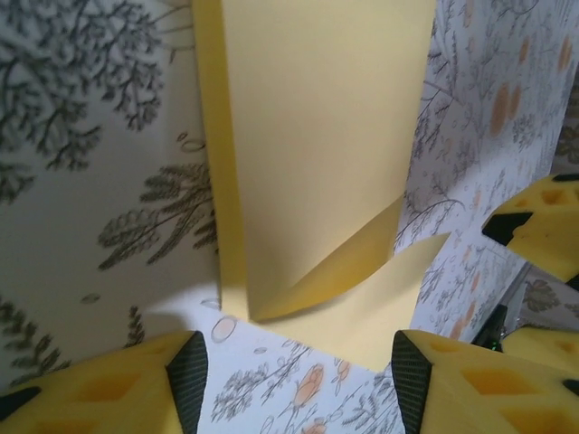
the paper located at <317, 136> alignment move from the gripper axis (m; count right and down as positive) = 0.005, -0.048
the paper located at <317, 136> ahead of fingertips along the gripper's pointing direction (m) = 0.036
